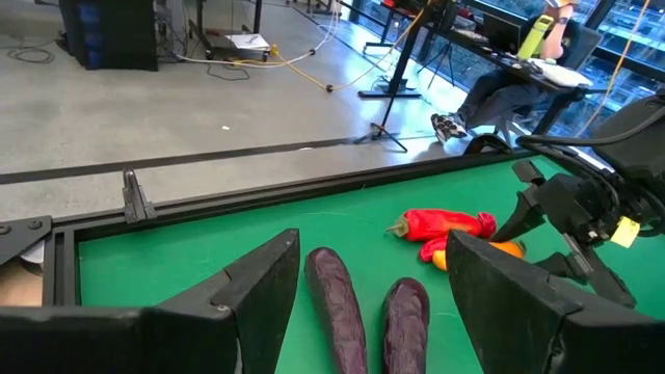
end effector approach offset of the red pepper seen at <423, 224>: 26.6 centimetres
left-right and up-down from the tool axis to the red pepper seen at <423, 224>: 9.3 centimetres to the right; 12.0 centimetres down
